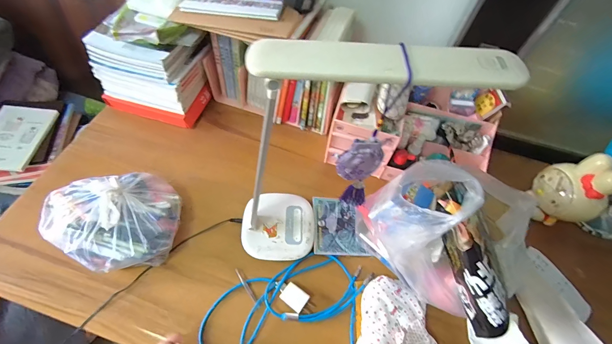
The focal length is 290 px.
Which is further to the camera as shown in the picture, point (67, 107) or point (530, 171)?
point (67, 107)

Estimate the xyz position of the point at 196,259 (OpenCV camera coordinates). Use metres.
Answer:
(-0.223, 0.179, 0.600)

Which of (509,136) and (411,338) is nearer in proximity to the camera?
(411,338)

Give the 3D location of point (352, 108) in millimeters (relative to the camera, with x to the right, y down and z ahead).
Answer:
(100, -135, 626)

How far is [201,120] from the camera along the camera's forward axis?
775 millimetres

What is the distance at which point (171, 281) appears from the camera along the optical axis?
0.572 m

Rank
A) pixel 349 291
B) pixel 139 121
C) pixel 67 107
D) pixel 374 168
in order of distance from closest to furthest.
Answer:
1. pixel 374 168
2. pixel 349 291
3. pixel 139 121
4. pixel 67 107

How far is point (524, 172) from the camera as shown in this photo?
2.527ft

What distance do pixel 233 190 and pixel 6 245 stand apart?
0.446 metres

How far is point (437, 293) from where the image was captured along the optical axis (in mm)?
464

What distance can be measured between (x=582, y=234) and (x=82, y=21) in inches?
55.14

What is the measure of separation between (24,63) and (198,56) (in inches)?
28.57

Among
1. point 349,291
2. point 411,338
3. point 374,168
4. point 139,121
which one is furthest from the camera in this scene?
point 139,121

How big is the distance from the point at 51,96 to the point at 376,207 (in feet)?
3.960

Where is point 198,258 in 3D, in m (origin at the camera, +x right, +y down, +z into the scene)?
(-0.220, 0.178, 0.600)

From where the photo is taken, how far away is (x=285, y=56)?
0.272 m

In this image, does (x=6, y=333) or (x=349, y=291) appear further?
(x=6, y=333)

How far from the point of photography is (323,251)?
0.608 meters

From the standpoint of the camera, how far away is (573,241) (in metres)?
0.667

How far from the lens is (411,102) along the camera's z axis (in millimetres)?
694

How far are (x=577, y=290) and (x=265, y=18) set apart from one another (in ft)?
2.747

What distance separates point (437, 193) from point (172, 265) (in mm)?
530

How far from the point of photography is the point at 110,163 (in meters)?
0.678
